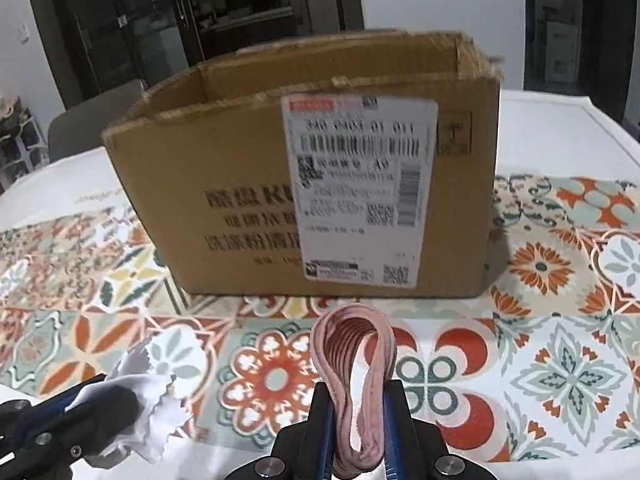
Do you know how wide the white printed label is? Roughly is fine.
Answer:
For the white printed label, the width is 0.07 m.
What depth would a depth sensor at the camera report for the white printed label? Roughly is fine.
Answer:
The white printed label is at a depth of 0.18 m.
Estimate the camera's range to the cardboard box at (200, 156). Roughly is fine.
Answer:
In this image, the depth of the cardboard box at (200, 156) is roughly 0.19 m.
